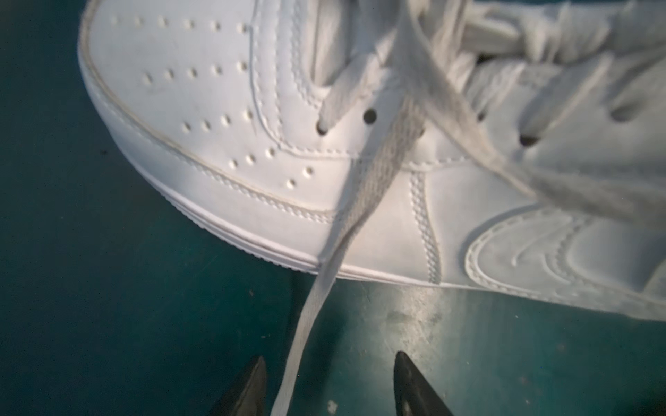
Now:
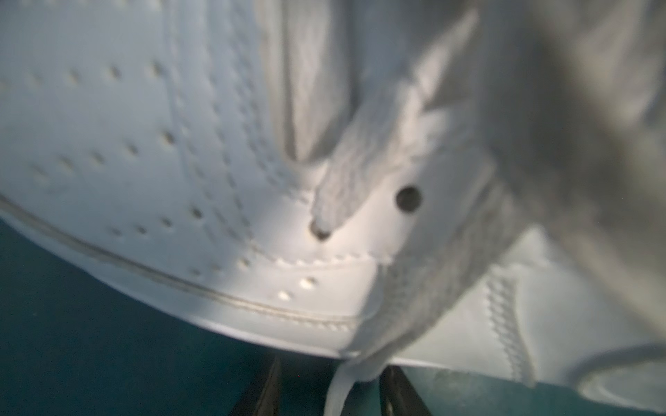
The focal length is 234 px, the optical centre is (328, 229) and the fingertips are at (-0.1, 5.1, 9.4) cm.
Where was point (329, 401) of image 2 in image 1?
[303, 314]
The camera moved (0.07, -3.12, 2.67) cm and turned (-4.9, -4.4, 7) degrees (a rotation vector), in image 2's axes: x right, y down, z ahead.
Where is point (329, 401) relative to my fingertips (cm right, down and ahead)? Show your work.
Match in image 1: (303, 314)
Lens distortion: small
Without the rotation = (303, 314) rotated by (4.9, 4.4, -7) degrees = (330, 293)
Shift in y = 293 - 401 = -108 px
Pixels from centre = 293 - 229 = 64 px
Depth = (focal length · move down - pixels from centre · move ahead) / shift = (234 · (-3.12) - 64 · 2.67) / (-108) = (-730.08 - 170.88) / (-108) = -900.96 / (-108) = 8.3 cm
Right of the camera ≈ 0.0 cm
Down from the camera ≈ 5.7 cm
Offset = (right, down, depth) - fingertips = (0.0, 5.7, 8.3) - (-0.1, 5.1, 9.4) = (0.1, 0.6, -1.1) cm
Between the fingers? yes
